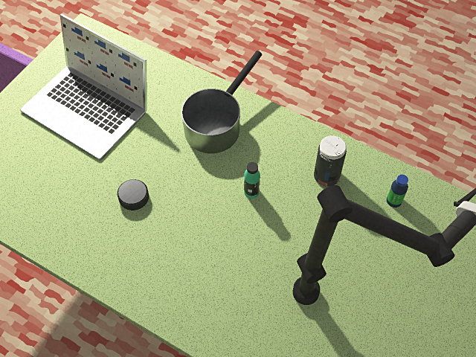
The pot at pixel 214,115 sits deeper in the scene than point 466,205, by 0.46m.
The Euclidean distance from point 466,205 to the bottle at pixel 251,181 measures 0.55m.
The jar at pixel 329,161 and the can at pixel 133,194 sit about 0.54m from each other.
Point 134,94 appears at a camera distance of 1.99m.
